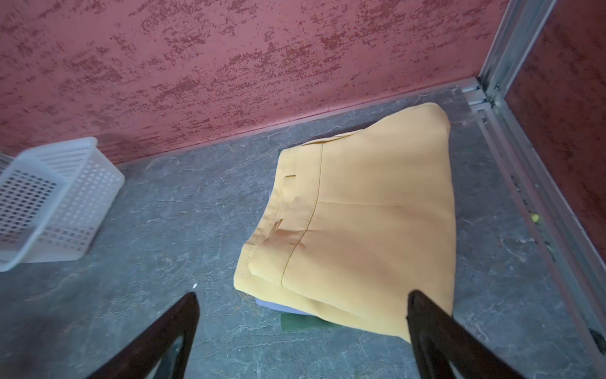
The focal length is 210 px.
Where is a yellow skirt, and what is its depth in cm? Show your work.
Position in the image: (352, 241)
Edge pixels: (336, 322), (384, 117)
Apparent size = sqrt((384 - 336)^2 + (322 - 117)^2) = 211 px
Physical size ≈ 21.6 cm
Depth = focal length * physical size / apparent size = 210 * 21.6 / 211 = 21.5 cm
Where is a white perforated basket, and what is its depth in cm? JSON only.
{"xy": [51, 213], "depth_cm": 37.9}
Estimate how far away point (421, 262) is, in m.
0.183
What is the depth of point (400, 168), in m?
0.230
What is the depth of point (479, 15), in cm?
29.7
